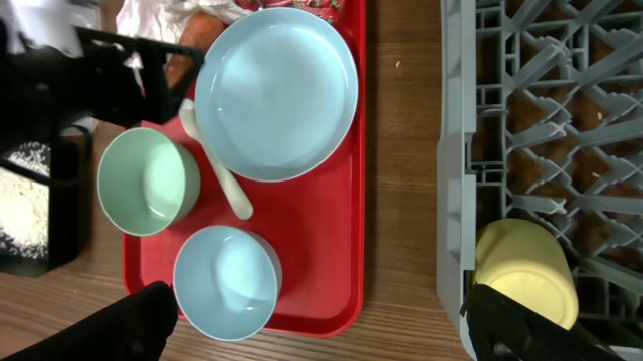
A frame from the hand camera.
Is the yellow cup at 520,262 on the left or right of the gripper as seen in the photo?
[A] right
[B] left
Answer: [A] right
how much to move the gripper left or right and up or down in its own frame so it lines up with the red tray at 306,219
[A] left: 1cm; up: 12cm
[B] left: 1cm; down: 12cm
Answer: [B] left: 1cm; down: 12cm
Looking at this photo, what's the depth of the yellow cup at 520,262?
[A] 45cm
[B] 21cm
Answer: [B] 21cm
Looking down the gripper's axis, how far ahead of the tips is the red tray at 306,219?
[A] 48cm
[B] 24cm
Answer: [B] 24cm
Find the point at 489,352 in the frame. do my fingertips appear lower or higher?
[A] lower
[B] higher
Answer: [B] higher
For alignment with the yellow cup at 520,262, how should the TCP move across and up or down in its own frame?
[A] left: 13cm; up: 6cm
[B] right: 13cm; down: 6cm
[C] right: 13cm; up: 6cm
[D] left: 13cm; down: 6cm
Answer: [B] right: 13cm; down: 6cm
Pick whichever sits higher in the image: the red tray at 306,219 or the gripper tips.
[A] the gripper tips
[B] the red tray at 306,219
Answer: [B] the red tray at 306,219
